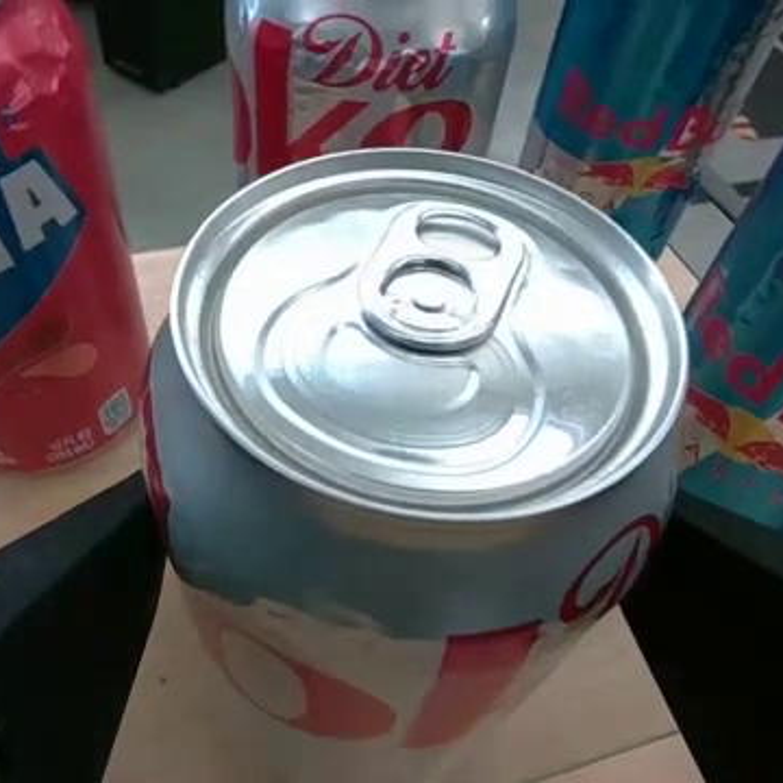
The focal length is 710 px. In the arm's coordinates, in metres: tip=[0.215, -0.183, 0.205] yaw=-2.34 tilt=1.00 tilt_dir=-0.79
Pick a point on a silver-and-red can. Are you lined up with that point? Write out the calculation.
Silver-and-red can: at (416, 436)
Going straight down, the gripper lands at: (406, 510)
Error right in the image ≈ -0.004 m
Error up in the image ≈ -0.010 m (measured in the arm's xy plane; from this camera angle, the point appears above the landing spot)
Image right, in the arm's axes = (cos(yaw), sin(yaw)) = (cos(-2.34), sin(-2.34)) = (-0.696, -0.718)
Image up, in the arm's axes = (-sin(yaw), cos(yaw)) = (0.718, -0.696)
Move = error right × image right + error up × image up = -0.004 × (-0.696, -0.718) + (-0.010) × (0.718, -0.696) = (-0.004, 0.010) m
Target = tip + move = (0.215, -0.183) + (-0.004, 0.010) = (0.211, -0.173) m
Distance to move = √((-0.004)² + 0.010²) = 0.011 m
Lined up (within 0.02 m)? 0.011 < 0.02, so yes
